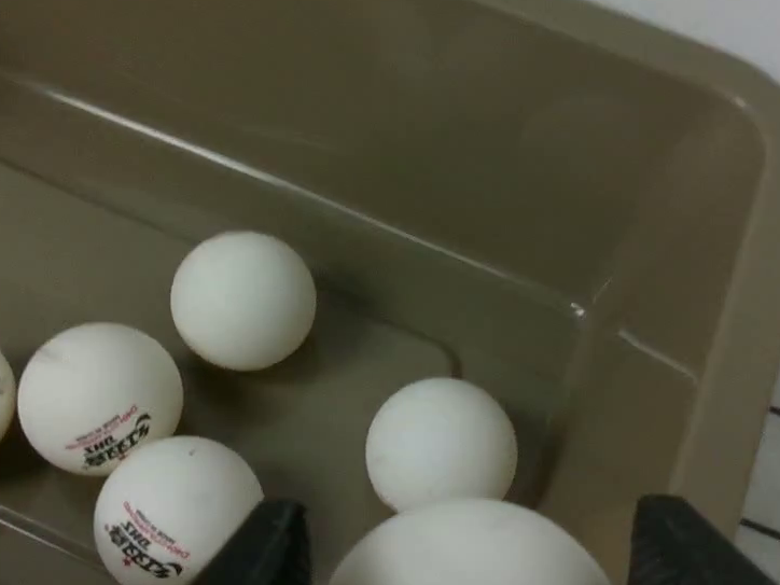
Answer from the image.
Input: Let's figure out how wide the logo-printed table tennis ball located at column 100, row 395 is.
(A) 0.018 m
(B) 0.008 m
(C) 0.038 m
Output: (C)
